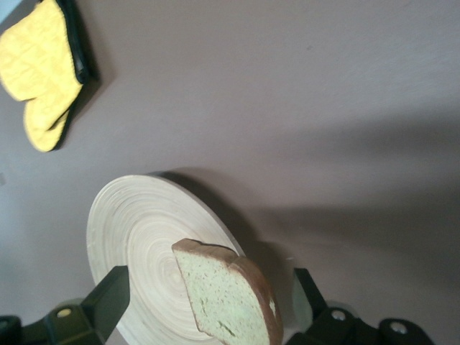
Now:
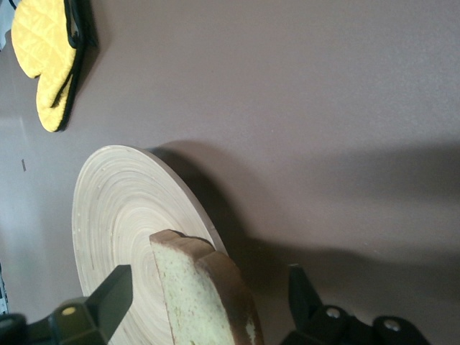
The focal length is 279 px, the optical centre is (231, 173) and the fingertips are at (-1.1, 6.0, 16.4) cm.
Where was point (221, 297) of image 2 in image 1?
[252, 287]
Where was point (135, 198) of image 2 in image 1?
[152, 214]
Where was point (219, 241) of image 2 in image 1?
[239, 248]
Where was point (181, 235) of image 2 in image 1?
[200, 243]
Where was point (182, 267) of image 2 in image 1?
[213, 269]
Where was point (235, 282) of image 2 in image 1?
[259, 276]
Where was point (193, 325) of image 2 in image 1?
[222, 309]
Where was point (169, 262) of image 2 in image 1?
[197, 265]
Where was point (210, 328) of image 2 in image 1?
[240, 309]
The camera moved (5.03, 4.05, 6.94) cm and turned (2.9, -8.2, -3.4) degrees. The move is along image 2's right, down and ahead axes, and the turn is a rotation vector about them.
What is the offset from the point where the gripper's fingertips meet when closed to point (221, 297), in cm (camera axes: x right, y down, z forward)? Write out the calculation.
In image 1: (252, 287)
Lens distortion: small
With the camera's turn undone = (252, 287) rotated by (-2.9, 8.2, 3.4) degrees = (286, 309)
Disparity in x = 286 - 221 = 65 px
Pixels from centre = 286 - 231 = 55 px
Depth = (focal length * move right - pixels from centre * move ahead) / disparity = (279 * 5.03 - 55 * 6.94) / 65 = (1403.37 - 381.7) / 65 = 1021.67 / 65 = 15.7 cm
Right of the camera = (x - centre x) * depth / focal length = (221 - 231) * 15.7 / 279 = -0.6 cm
Down from the camera = (y - centre y) * depth / focal length = (297 - 173) * 15.7 / 279 = 7.0 cm
From the fingertips = (right, down, depth) - fingertips = (-0.6, 7.0, 15.7) - (-1.1, 6.0, 16.4) = (0.5, 1.0, -0.7) cm
If I closed now, would that point be between the fingertips? yes
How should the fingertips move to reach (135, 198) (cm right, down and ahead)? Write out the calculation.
In image 1: (152, 214)
Lens distortion: small
With the camera's turn undone = (152, 214) rotated by (-2.9, 8.2, 3.4) degrees = (191, 224)
Disparity in x = 191 - 135 = 56 px
Pixels from centre = 191 - 231 = -40 px
Depth = (focal length * move right - pixels from centre * move ahead) / disparity = (279 * 5.03 - (-40) * 6.94) / 56 = (1403.37 - (-277.6)) / 56 = 1680.97 / 56 = 30.0 cm
Right of the camera = (x - centre x) * depth / focal length = (135 - 231) * 30.0 / 279 = -10.3 cm
Down from the camera = (y - centre y) * depth / focal length = (198 - 173) * 30.0 / 279 = 2.7 cm
From the fingertips = (right, down, depth) - fingertips = (-10.3, 2.7, 30.0) - (-1.1, 6.0, 16.4) = (-9.2, -3.3, 13.6) cm
If I closed now, would that point be between the fingertips? no
